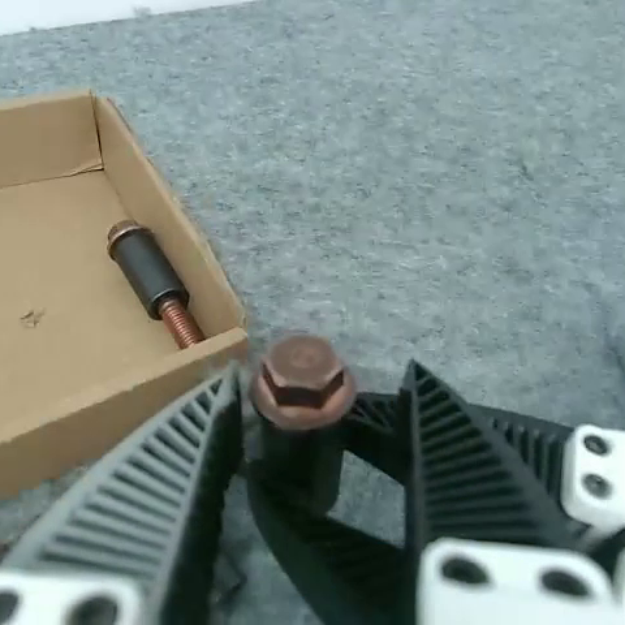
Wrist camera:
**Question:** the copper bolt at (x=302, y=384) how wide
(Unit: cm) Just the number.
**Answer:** 1.8

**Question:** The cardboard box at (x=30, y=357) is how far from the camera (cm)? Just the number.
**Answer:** 21.6

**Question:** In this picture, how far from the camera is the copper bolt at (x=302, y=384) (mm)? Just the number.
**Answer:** 106

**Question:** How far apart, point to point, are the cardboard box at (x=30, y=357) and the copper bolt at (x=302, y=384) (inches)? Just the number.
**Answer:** 5.9

